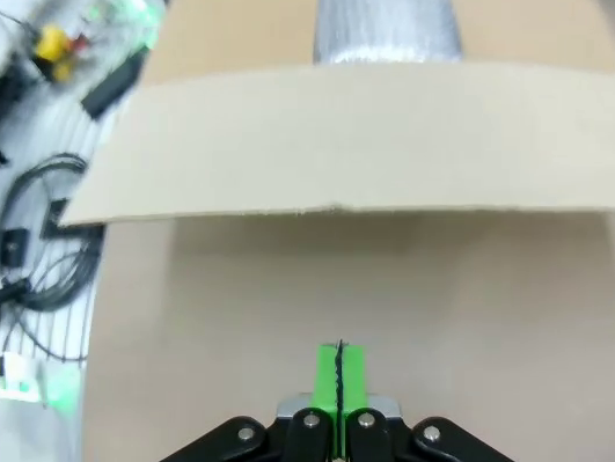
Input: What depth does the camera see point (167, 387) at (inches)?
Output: About 11.4 inches.
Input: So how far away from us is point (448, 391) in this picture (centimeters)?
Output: About 26.0 centimeters.
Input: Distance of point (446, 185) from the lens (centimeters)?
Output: About 16.6 centimeters.
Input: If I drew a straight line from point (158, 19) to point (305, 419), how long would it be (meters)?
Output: About 0.773 meters.
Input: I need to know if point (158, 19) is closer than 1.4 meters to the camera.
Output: Yes.
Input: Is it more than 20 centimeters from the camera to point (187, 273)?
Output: Yes.
